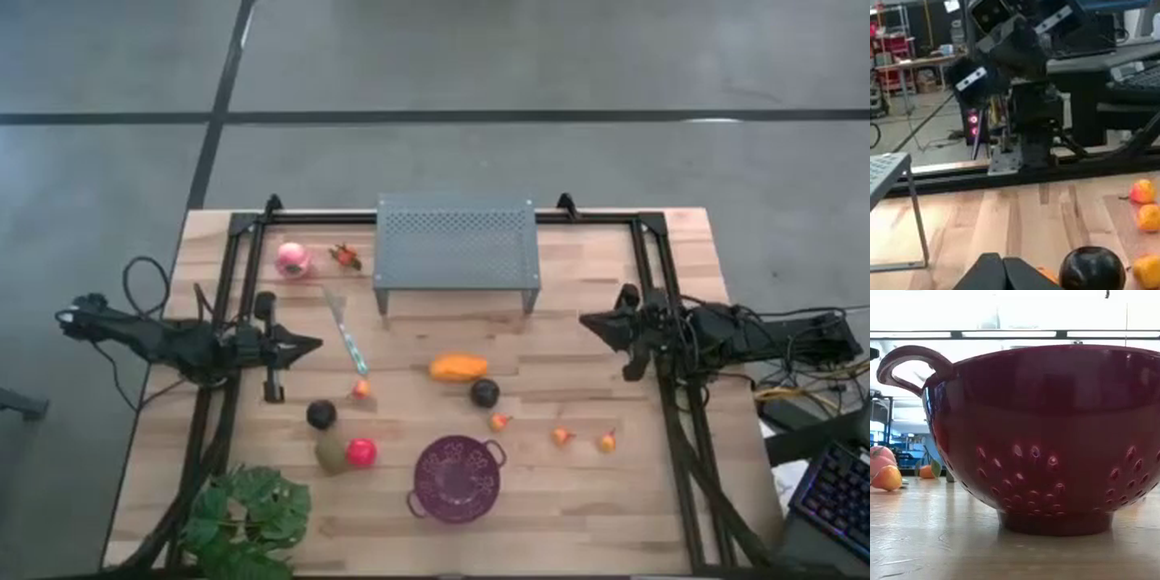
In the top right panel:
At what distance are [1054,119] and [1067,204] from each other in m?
0.179

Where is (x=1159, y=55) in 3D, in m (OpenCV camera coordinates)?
(0.301, -0.187, 1.059)

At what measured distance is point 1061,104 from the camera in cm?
76.8

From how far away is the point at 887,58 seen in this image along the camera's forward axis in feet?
14.408

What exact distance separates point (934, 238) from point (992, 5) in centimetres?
29.2

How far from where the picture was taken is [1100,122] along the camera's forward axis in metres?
0.954

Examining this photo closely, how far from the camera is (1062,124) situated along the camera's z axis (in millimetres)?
782

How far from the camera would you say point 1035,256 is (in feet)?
1.697

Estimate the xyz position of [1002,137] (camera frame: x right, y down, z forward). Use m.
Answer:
(-0.024, -0.011, 0.798)

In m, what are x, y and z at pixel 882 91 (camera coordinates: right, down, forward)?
(-1.257, -0.501, 4.360)

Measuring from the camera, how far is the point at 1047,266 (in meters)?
0.496

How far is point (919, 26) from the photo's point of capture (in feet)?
14.598

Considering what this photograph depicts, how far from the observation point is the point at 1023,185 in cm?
73.8

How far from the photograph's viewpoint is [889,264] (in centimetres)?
53.8
